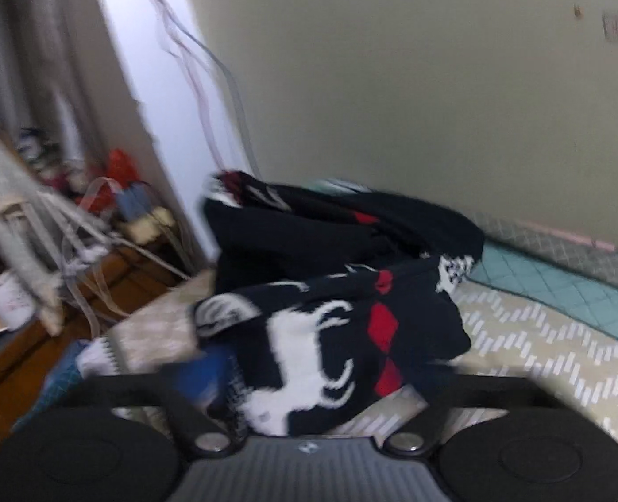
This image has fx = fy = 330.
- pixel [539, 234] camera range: 22.7 cm
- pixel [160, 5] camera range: 40.6 cm
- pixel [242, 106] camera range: 48.2 cm
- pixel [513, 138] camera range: 24.9 cm
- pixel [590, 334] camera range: 13.6 cm
